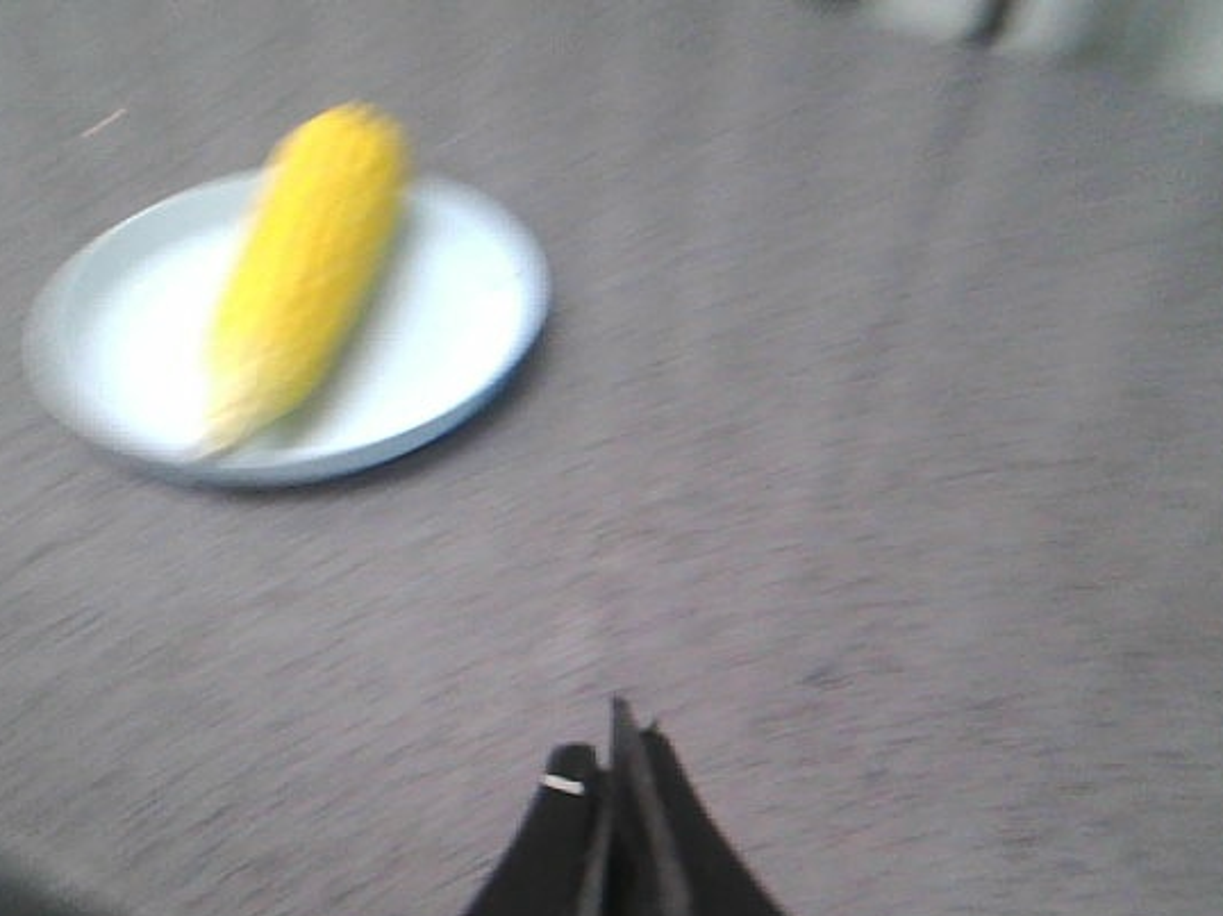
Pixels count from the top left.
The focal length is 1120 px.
**0.03 m wide hole, the corn at (326,214) pass or not
Return a boolean.**
False

**how far away is the corn at (326,214) from the camera in this shot**
0.434 m.

